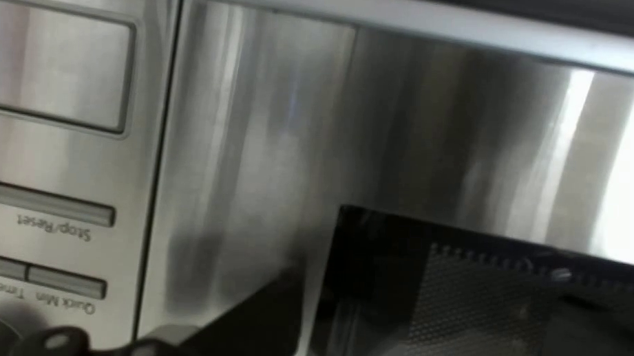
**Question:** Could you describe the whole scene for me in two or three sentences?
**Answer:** The camera is very close to a shiny brushed-metal appliance that appears upside down and slightly tilted. A panel with grey buttons runs down the left side, and a black window with a fine mesh pattern fills the lower right. Dark parts, probably belonging to the gripper, poke in along the bottom edge.

**Question:** The point at (14, 226) — depth?
**Answer:** 13.8 cm

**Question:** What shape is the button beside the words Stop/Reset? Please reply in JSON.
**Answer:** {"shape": "elongated rectangle"}

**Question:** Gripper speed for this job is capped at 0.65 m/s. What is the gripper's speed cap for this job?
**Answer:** 0.65 m/s

**Question:** How far from the surface at (153, 119) is the surface at (236, 104)?
**Answer:** 2.2 cm

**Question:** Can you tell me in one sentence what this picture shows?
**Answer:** It shows a close, upside-down view of the front of a stainless steel microwave, with part of its button panel and dark window visible.

**Question:** What is the direct line distance between the surface at (110, 107) and the point at (14, 226)?
**Answer:** 4.5 cm

**Question:** Find the distance between the surface at (62, 262) and the surface at (348, 51).
**Answer:** 9.7 cm

